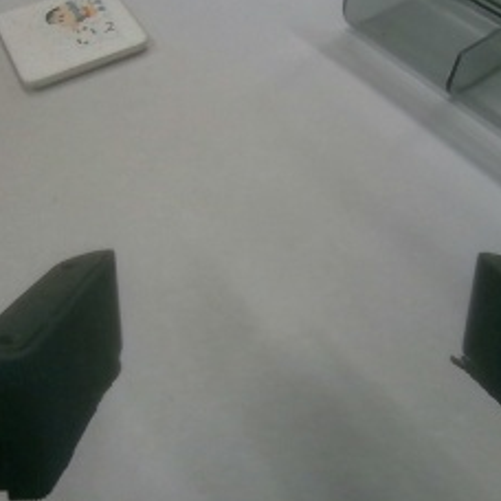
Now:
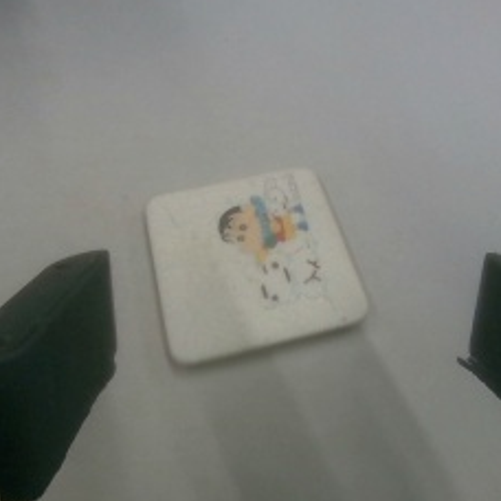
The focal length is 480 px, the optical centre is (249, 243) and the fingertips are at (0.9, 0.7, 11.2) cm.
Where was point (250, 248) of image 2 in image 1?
[68, 23]
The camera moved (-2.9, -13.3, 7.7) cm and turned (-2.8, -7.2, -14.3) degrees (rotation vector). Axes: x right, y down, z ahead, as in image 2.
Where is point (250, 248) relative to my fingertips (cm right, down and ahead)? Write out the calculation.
Match in image 1: (68, 23)
Lens distortion: small
Corrected for the turn = (68, 23) rotated by (2.8, 7.2, 14.3) degrees = (191, -29)
Shift in y = -29 - 248 = -277 px
Pixels from centre = -29 - 243 = -272 px
Depth = (focal length × move down - pixels from centre × move ahead) / shift = (480 × (-13.3) - (-272) × 7.7) / (-277) = (-6384 - (-2094.4)) / (-277) = -4289.6 / (-277) = 15.5 cm
Right of the camera = (x - centre x) × depth / focal length = (250 - 249) × 15.5 / 480 = 0.0 cm
Down from the camera = (y - centre y) × depth / focal length = (248 - 243) × 15.5 / 480 = 0.2 cm
From the fingertips = (right, down, depth) - fingertips = (0.0, 0.2, 15.5) - (0.9, 0.7, 11.2) = (-0.9, -0.5, 4.3) cm
Would the fingertips close on that exact spot? no
